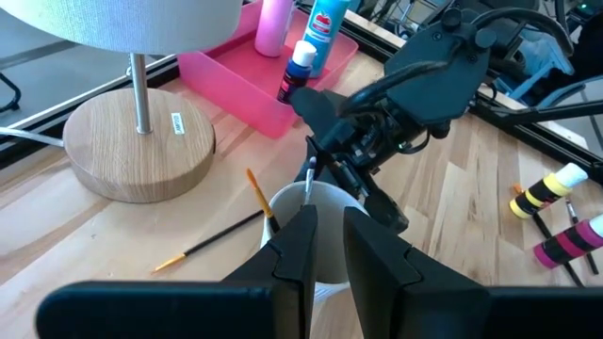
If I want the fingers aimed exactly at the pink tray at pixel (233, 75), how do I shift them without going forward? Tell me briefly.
Adjust 97 mm to the left and 39 mm up.
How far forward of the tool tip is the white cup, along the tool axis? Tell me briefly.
Something like 126 mm.
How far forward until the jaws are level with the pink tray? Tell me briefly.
292 mm ahead.
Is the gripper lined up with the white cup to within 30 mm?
no
